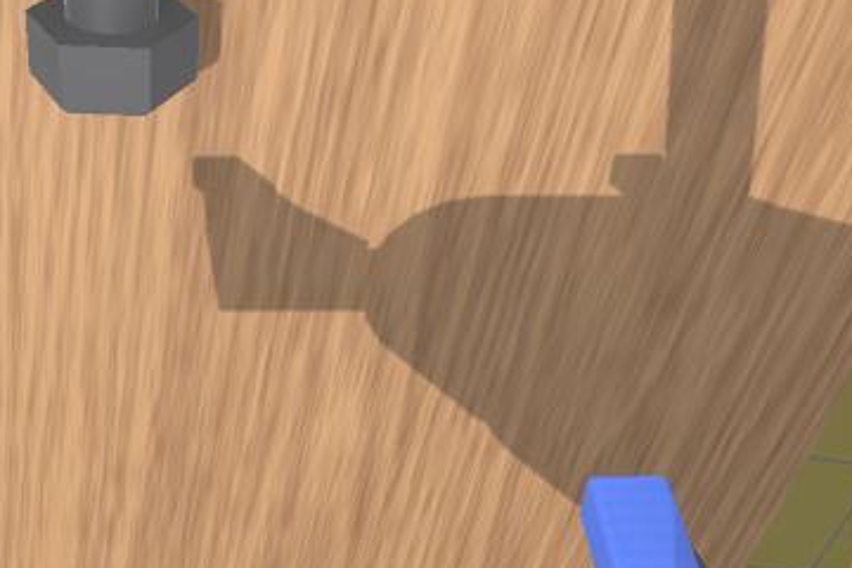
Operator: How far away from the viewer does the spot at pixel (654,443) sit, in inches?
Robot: 10.5
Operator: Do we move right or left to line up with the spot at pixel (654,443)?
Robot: right
